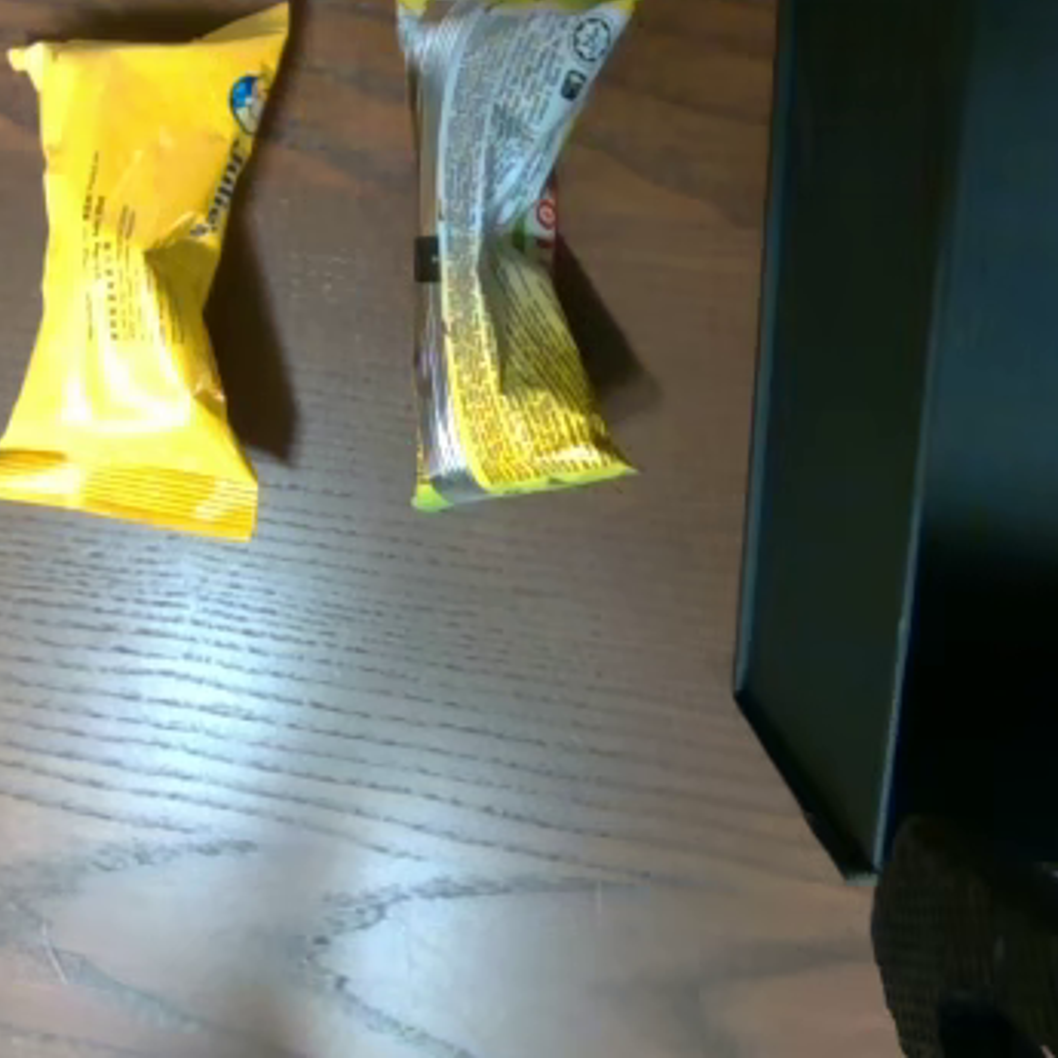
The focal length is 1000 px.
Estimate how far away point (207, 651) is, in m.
0.269
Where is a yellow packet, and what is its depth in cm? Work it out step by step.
Location: (121, 449)
Edges: (115, 515), (145, 44)
Apparent size = √((145 − 115)² + (515 − 44)²) = 472 px
Real size ≈ 10.2 cm
Distance = focal length × real size ÷ apparent size = 1000 × 10.2 ÷ 472 = 21.6 cm
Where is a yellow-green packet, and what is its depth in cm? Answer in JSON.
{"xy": [510, 26], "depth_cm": 20.0}
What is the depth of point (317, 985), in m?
0.295
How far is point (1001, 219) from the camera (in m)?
0.232
